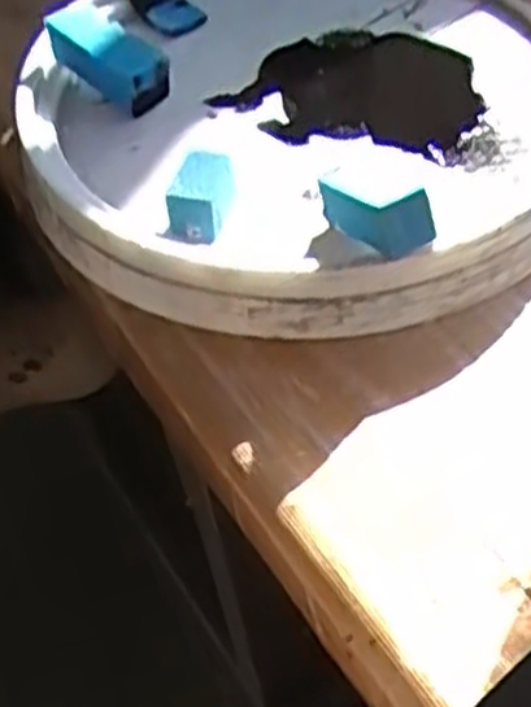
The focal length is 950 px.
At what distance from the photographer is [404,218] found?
39.0 cm

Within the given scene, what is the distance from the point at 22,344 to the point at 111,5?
1.734 feet

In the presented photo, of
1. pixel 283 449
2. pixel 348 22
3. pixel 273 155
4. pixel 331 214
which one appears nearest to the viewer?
pixel 283 449

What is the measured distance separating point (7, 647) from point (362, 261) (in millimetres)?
875

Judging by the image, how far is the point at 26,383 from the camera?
3.580 ft

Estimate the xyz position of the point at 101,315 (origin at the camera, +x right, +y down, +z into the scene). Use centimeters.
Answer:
(-7.9, -1.8, 47.5)

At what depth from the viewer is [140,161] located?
0.482 meters

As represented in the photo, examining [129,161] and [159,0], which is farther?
[159,0]

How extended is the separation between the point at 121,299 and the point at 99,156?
87 mm

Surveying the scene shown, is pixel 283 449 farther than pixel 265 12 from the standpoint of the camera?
No

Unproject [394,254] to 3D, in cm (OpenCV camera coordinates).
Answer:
(5.4, -4.1, 39.8)

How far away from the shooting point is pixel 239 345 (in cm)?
43.2

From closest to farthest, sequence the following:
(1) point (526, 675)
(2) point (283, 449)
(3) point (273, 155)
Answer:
(1) point (526, 675) → (2) point (283, 449) → (3) point (273, 155)

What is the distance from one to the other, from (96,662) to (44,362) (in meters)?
0.368

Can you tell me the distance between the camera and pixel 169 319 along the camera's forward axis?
0.433 metres

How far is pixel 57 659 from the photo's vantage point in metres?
1.119

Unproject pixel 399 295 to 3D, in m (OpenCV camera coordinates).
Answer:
(0.058, -0.025, 0.408)

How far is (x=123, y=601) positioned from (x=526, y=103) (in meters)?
0.812

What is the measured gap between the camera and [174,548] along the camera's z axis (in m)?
1.087

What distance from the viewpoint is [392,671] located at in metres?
0.323

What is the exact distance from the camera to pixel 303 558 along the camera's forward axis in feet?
1.186

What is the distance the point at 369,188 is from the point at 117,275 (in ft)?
0.396

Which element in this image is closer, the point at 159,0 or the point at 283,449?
the point at 283,449
